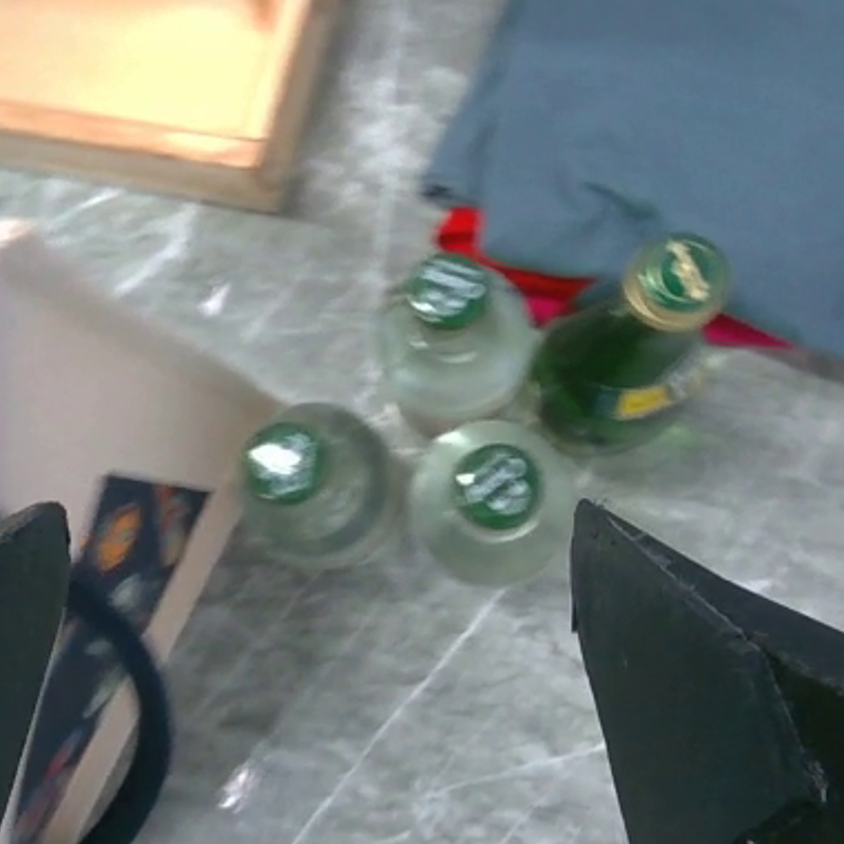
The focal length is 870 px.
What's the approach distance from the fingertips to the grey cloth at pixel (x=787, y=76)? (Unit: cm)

29.6 centimeters

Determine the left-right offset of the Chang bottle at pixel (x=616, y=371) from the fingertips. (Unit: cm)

right by 10.1 centimeters

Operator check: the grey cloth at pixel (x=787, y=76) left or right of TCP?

right

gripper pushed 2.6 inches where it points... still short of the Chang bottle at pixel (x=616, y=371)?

yes

